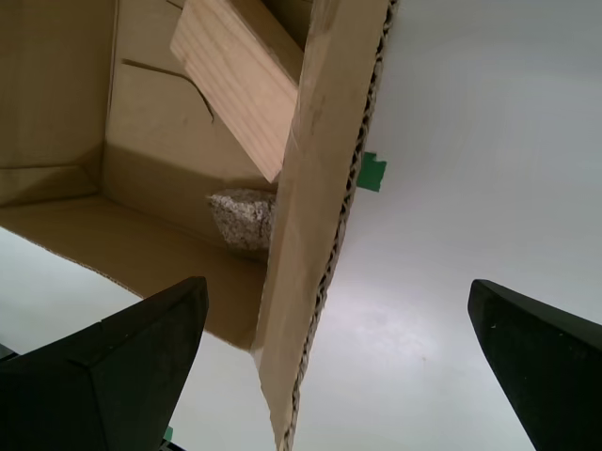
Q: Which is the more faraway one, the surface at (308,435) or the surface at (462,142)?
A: The surface at (308,435).
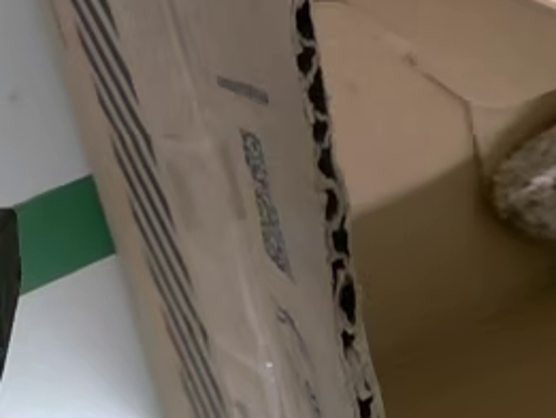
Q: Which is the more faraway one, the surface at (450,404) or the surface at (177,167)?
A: The surface at (450,404).
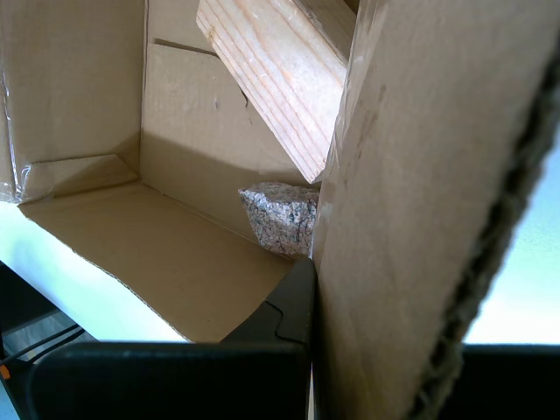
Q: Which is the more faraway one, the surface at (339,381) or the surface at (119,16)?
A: The surface at (119,16).
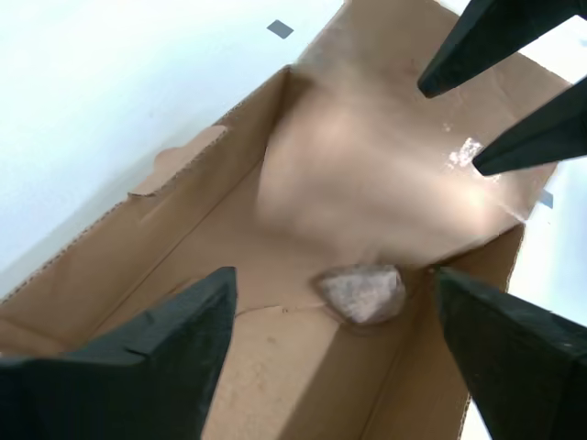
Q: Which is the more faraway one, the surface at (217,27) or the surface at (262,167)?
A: The surface at (217,27).
